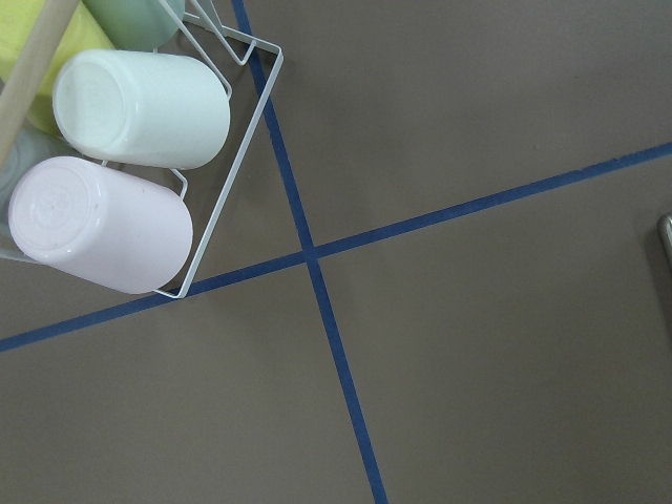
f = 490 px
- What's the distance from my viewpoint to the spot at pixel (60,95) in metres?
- 0.262 meters.
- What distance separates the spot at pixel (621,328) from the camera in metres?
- 0.391 meters.
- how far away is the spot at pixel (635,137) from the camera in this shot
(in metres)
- 0.407 meters.
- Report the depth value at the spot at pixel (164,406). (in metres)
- 0.397 meters.
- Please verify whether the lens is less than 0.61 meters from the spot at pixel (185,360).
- Yes.
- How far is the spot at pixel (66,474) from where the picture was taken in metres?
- 0.394 meters.
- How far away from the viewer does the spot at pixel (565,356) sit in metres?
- 0.390 meters.
